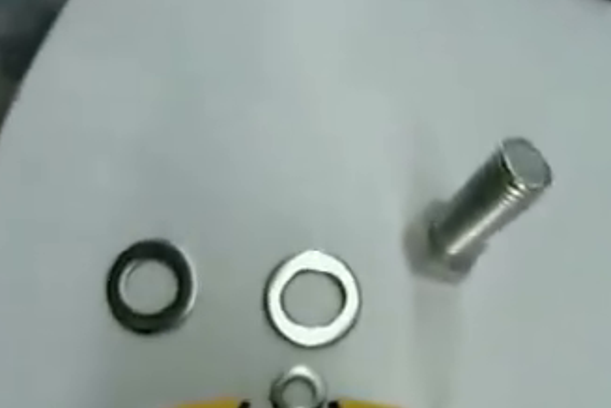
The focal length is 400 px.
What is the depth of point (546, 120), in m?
0.18
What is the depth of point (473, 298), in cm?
14.2
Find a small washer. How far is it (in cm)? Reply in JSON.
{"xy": [301, 392], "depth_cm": 12.9}
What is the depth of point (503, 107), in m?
0.18
